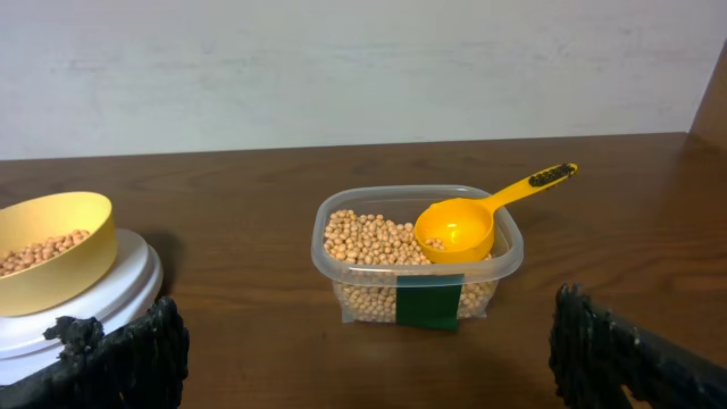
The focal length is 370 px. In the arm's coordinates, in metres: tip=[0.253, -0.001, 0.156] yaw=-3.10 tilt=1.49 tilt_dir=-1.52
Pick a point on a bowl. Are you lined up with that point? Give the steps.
Bowl: pixel (39, 288)
Where the gripper would land if it went straight down: below the picture
Error right in the picture ≈ -0.226 m
Error up in the picture ≈ 0.123 m
Picture right, in the arm's axes = (cos(yaw), sin(yaw)) = (cos(-3.10), sin(-3.10)) = (-0.999, -0.042)
Picture up, in the arm's axes = (-sin(yaw), cos(yaw)) = (0.042, -0.999)
Move = error right * picture right + error up * picture up = -0.226 * (-0.999, -0.042) + 0.123 * (0.042, -0.999) = (0.231, -0.113) m
Target = tip + move = (0.253, -0.001) + (0.231, -0.113) = (0.484, -0.114) m
Length of the move = sqrt(0.231^2 + (-0.113)^2) = 0.257 m
Lined up (within 0.02 m)? 0.257 >= 0.02, so no
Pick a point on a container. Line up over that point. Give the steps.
Container: pixel (367, 284)
Where the gripper would land if it went straight down: below the picture
Error right in the picture ≈ -0.001 m
Error up in the picture ≈ 0.127 m
Picture right, in the arm's axes = (cos(yaw), sin(yaw)) = (cos(-3.10), sin(-3.10)) = (-0.999, -0.042)
Picture up, in the arm's axes = (-sin(yaw), cos(yaw)) = (0.042, -0.999)
Move = error right * picture right + error up * picture up = -0.001 * (-0.999, -0.042) + 0.127 * (0.042, -0.999) = (0.006, -0.127) m
Target = tip + move = (0.253, -0.001) + (0.006, -0.127) = (0.259, -0.128) m
Length of the move = sqrt(0.006^2 + (-0.127)^2) = 0.127 m
Lined up before the move (within 0.02 m)? 0.127 >= 0.02, so no
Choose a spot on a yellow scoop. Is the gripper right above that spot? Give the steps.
Yellow scoop: pixel (456, 222)
Where the gripper would land if it went straight down: below the picture
Error right in the picture ≈ 0.079 m
Error up in the picture ≈ 0.213 m
Picture right, in the arm's axes = (cos(yaw), sin(yaw)) = (cos(-3.10), sin(-3.10)) = (-0.999, -0.042)
Picture up, in the arm's axes = (-sin(yaw), cos(yaw)) = (0.042, -0.999)
Move = error right * picture right + error up * picture up = 0.079 * (-0.999, -0.042) + 0.213 * (0.042, -0.999) = (-0.070, -0.216) m
Target = tip + move = (0.253, -0.001) + (-0.070, -0.216) = (0.183, -0.217) m
Length of the move = sqrt((-0.070)^2 + (-0.216)^2) = 0.227 m
Lined up (within 0.02 m)? 0.227 >= 0.02, so no
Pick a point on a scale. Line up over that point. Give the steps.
Scale: pixel (117, 300)
Where the gripper would land if it went straight down: below the picture
Error right in the picture ≈ -0.195 m
Error up in the picture ≈ 0.143 m
Picture right, in the arm's axes = (cos(yaw), sin(yaw)) = (cos(-3.10), sin(-3.10)) = (-0.999, -0.042)
Picture up, in the arm's axes = (-sin(yaw), cos(yaw)) = (0.042, -0.999)
Move = error right * picture right + error up * picture up = -0.195 * (-0.999, -0.042) + 0.143 * (0.042, -0.999) = (0.201, -0.135) m
Target = tip + move = (0.253, -0.001) + (0.201, -0.135) = (0.454, -0.136) m
Length of the move = sqrt(0.201^2 + (-0.135)^2) = 0.242 m
Lined up before the move (within 0.02 m)? 0.242 >= 0.02, so no
